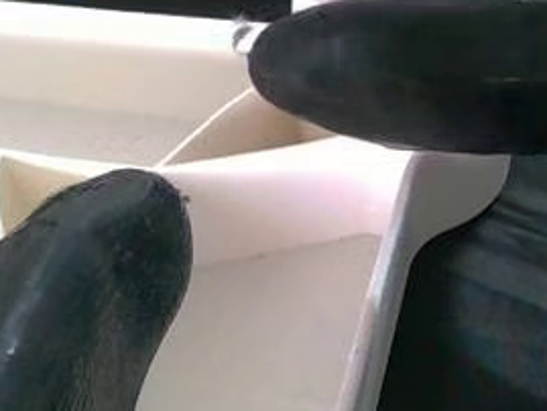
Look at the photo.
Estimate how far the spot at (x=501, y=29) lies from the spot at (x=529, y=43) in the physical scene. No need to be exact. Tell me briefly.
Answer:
5 millimetres or so.
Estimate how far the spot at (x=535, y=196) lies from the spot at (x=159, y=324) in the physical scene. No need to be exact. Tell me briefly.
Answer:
149 millimetres or so.
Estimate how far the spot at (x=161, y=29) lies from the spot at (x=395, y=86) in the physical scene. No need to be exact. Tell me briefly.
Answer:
92 millimetres or so.
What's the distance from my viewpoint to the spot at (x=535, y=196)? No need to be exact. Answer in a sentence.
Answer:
The spot at (x=535, y=196) sits about 216 millimetres away.
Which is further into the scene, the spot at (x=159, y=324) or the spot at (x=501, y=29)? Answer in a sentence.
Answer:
My answer is the spot at (x=501, y=29).
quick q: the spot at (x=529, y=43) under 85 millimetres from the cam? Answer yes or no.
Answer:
No
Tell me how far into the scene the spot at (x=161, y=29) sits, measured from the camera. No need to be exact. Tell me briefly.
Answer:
About 199 millimetres.
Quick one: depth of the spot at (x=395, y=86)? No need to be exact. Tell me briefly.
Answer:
Estimated at 122 millimetres.
